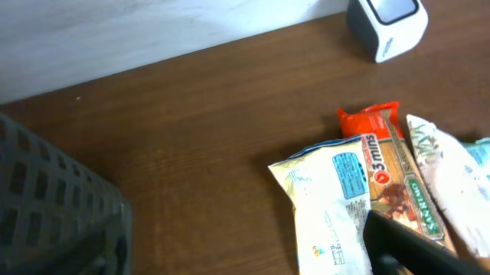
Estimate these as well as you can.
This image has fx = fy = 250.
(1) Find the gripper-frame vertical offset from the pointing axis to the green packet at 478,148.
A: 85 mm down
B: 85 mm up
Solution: A
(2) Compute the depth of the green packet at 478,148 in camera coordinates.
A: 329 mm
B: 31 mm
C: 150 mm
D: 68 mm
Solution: A
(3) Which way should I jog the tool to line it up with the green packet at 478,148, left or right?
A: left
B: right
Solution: B
